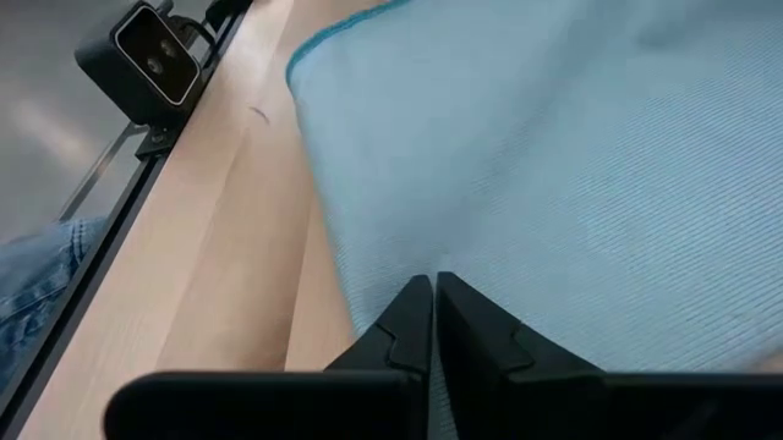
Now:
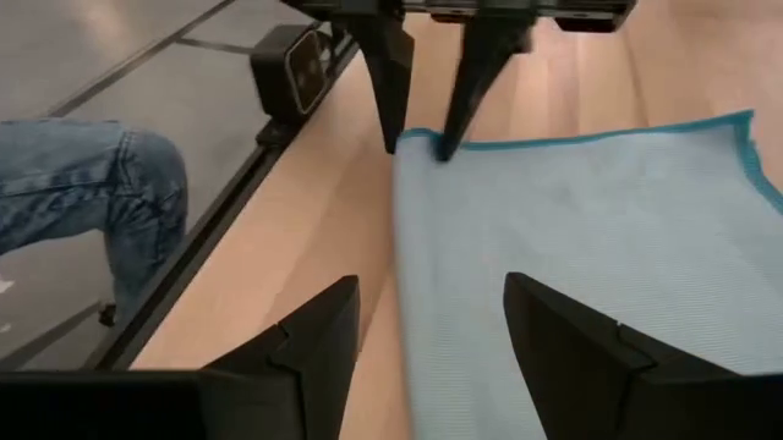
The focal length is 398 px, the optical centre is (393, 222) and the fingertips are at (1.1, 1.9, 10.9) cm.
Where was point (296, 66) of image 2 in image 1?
[138, 51]
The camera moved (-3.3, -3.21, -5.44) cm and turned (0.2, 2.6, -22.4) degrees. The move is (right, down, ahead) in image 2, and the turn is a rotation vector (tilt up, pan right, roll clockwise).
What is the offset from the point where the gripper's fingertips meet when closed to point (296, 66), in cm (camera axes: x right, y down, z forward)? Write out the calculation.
Match in image 1: (138, 51)
Lens distortion: small
Corrected for the turn = (138, 51) rotated by (-0.2, -2.6, 22.4) degrees = (200, -42)
Shift in y = -42 - 66 = -108 px
Pixels from centre = -42 - 222 = -264 px
Depth = (focal length * move down - pixels from centre * move ahead) / shift = (398 * (-3.21) - (-264) * (-5.44)) / (-108) = (-1277.58 - 1436.16) / (-108) = -2713.74 / (-108) = 25.1 cm
Right of the camera = (x - centre x) * depth / focal length = (296 - 393) * 25.1 / 398 = -6.1 cm
Down from the camera = (y - centre y) * depth / focal length = (66 - 222) * 25.1 / 398 = -9.8 cm
From the fingertips = (right, down, depth) - fingertips = (-6.1, -9.8, 25.1) - (1.1, 1.9, 10.9) = (-7.2, -11.7, 14.2) cm
If I closed now, would that point be between the fingertips? no
